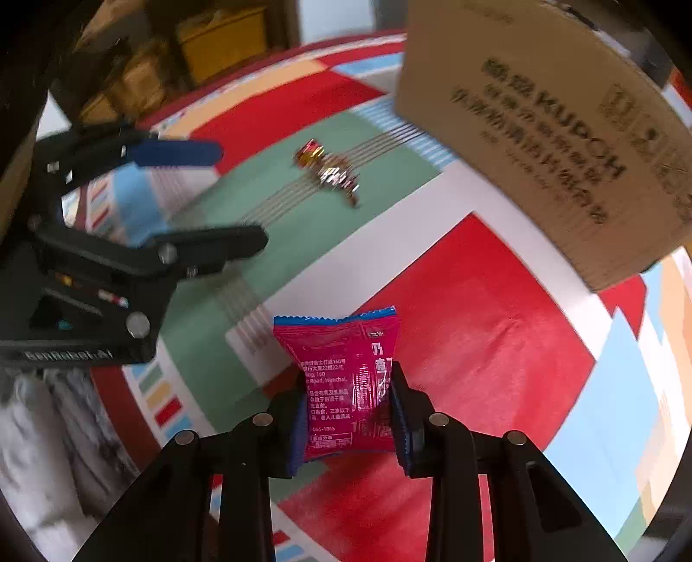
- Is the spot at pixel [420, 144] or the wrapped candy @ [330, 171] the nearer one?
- the wrapped candy @ [330, 171]
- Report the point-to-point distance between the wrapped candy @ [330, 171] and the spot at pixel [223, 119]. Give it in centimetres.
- 15.7 cm
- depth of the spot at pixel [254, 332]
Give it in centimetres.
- 14.0 cm
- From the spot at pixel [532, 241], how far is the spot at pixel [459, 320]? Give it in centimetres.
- 9.1 cm
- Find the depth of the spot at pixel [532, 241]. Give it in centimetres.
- 16.0 cm
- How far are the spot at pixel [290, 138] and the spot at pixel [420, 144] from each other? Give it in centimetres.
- 10.7 cm
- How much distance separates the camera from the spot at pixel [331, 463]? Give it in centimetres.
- 11.9 cm
